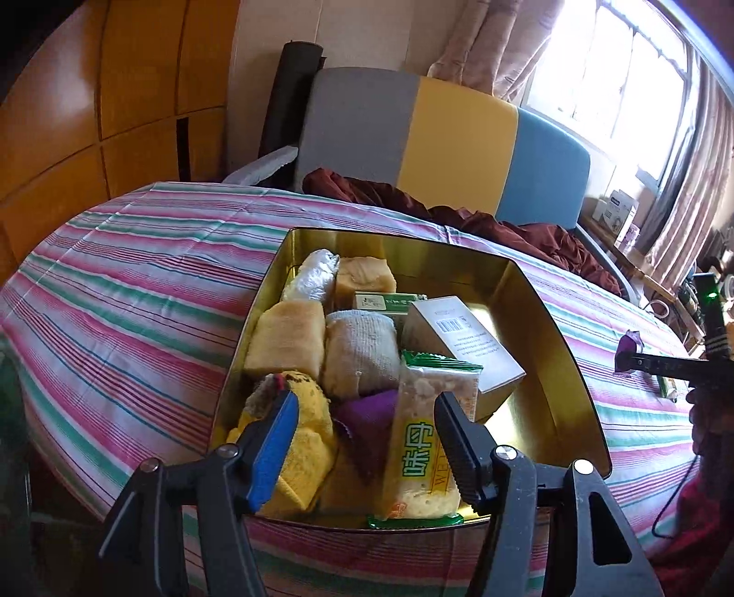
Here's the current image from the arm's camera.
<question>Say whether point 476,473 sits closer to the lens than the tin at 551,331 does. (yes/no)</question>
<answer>Yes.</answer>
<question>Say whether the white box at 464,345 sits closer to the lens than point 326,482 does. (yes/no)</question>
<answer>No.</answer>
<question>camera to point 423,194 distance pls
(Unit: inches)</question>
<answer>It's 35.7 in away.</answer>
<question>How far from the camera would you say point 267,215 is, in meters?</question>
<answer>Looks like 0.415 m.</answer>
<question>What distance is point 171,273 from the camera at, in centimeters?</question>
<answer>The depth is 29.1 cm.</answer>
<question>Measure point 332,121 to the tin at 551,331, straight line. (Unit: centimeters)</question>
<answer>Roughly 95.8 cm in a straight line.</answer>
